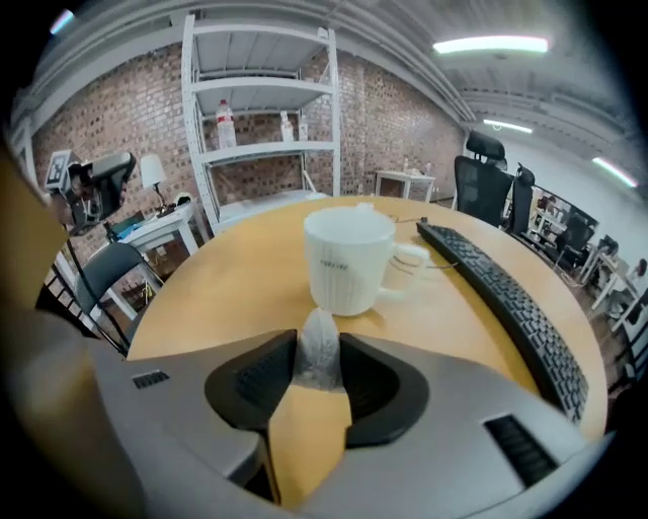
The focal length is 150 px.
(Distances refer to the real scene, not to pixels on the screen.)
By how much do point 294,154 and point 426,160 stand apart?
2.669m

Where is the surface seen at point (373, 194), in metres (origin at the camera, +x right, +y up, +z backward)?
(0.752, 0.951, -2.143)

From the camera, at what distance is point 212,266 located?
258mm

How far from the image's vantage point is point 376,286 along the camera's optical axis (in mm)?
148

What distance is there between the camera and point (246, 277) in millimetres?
230

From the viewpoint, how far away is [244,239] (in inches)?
13.48

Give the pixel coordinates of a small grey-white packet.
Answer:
(320, 340)

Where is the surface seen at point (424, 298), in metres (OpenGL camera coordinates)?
(0.133, -0.054, -0.176)

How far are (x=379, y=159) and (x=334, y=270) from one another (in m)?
2.389

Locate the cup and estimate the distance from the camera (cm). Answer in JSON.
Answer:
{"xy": [350, 260], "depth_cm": 11.6}

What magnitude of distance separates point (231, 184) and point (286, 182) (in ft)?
1.785

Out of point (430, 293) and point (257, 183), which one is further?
point (257, 183)

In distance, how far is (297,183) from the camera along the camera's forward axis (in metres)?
1.544

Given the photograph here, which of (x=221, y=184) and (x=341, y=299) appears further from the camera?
(x=221, y=184)

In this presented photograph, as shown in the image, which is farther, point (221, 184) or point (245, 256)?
point (221, 184)

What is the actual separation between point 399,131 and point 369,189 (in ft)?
3.521

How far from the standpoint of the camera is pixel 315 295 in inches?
6.55

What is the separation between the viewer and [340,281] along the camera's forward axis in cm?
13.0

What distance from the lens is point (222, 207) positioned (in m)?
1.202
